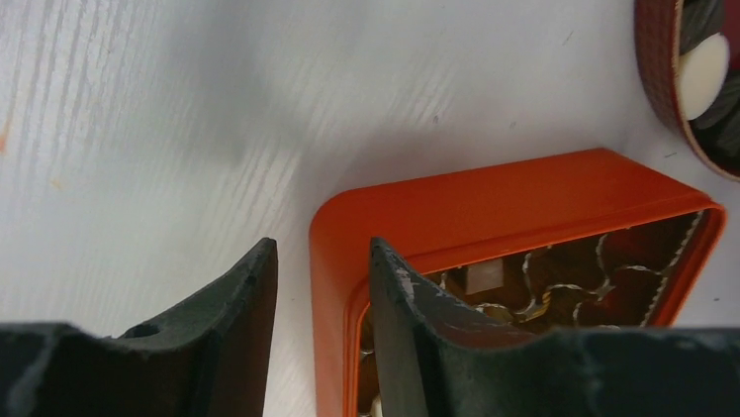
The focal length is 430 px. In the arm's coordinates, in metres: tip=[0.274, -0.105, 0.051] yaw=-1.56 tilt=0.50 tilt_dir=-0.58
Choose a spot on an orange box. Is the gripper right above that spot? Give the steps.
Orange box: at (476, 215)
Going straight down, the gripper lands at: (294, 191)
Error right in the image ≈ 0.067 m
Error up in the image ≈ -0.003 m
Image right, in the arm's axes = (cos(yaw), sin(yaw)) = (cos(-1.56), sin(-1.56)) = (0.011, -1.000)
Image up, in the arm's axes = (-sin(yaw), cos(yaw)) = (1.000, 0.011)
Move = error right * image right + error up * image up = 0.067 * (0.011, -1.000) + (-0.003) * (1.000, 0.011) = (-0.002, -0.067) m
Goal = tip + move = (0.274, -0.105) + (-0.002, -0.067) = (0.272, -0.172) m
Length of the move = sqrt((-0.002)^2 + (-0.067)^2) = 0.067 m
Lined up (within 0.02 m)? 0.067 >= 0.02, so no
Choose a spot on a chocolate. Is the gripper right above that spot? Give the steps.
Chocolate: at (703, 12)
Going straight down, the gripper lands at: (294, 191)
Error right in the image ≈ 0.177 m
Error up in the image ≈ 0.070 m
Image right, in the arm's axes = (cos(yaw), sin(yaw)) = (cos(-1.56), sin(-1.56)) = (0.011, -1.000)
Image up, in the arm's axes = (-sin(yaw), cos(yaw)) = (1.000, 0.011)
Move = error right * image right + error up * image up = 0.177 * (0.011, -1.000) + 0.070 * (1.000, 0.011) = (0.072, -0.176) m
Goal = tip + move = (0.274, -0.105) + (0.072, -0.176) = (0.346, -0.281) m
Length of the move = sqrt(0.072^2 + (-0.176)^2) = 0.190 m
Lined up (within 0.02 m)? 0.190 >= 0.02, so no
